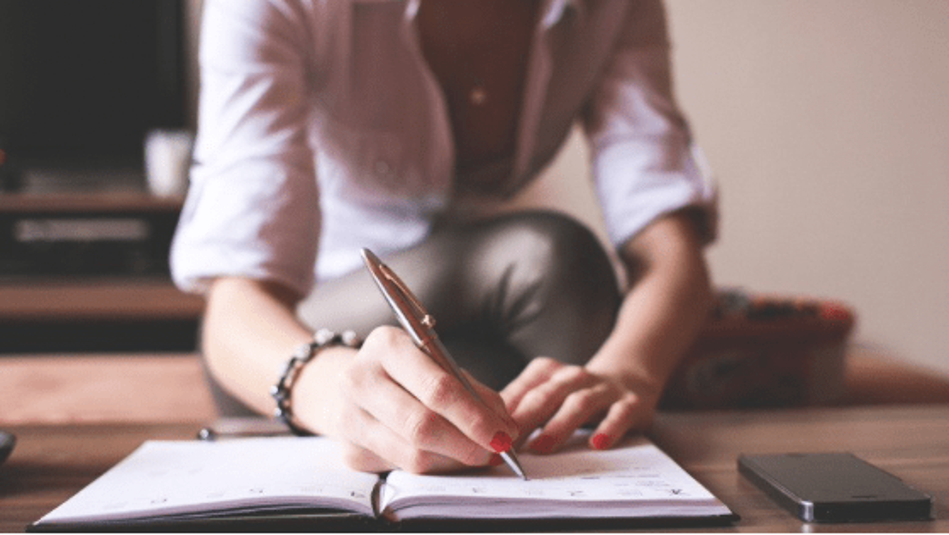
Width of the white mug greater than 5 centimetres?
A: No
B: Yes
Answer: B
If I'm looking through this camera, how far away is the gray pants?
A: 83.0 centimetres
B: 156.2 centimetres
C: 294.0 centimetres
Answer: A
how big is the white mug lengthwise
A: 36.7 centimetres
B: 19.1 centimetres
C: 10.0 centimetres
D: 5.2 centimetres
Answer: C
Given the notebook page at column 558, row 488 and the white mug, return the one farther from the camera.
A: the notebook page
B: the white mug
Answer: B
